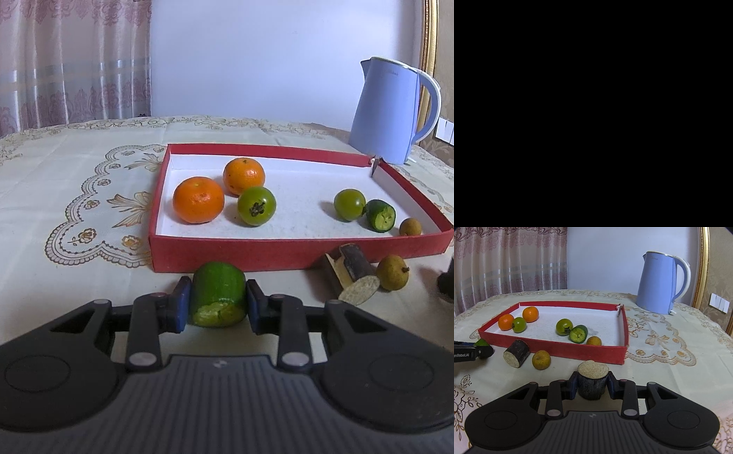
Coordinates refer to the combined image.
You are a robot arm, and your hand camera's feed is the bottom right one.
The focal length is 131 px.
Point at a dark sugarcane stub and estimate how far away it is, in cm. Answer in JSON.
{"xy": [592, 383], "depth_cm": 11.9}
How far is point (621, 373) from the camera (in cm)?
18.5
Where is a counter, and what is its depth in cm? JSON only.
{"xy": [663, 367], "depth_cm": 19.8}
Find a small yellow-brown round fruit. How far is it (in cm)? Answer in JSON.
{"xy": [541, 360], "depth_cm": 17.3}
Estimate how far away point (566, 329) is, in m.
0.248
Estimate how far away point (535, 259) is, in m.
0.906
